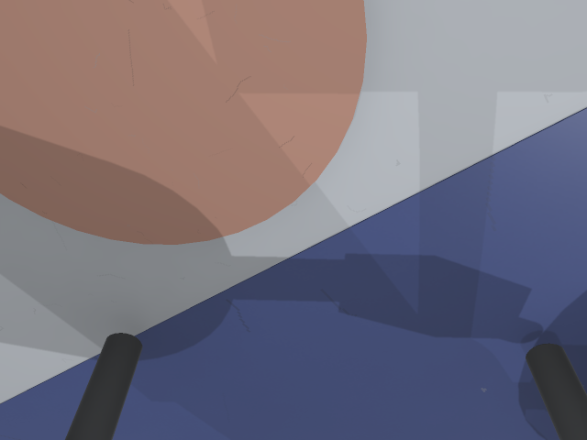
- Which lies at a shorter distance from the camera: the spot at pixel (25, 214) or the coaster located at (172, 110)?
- The coaster located at (172, 110)
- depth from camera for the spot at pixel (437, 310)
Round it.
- About 5 inches
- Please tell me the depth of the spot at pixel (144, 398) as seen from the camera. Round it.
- About 6 inches
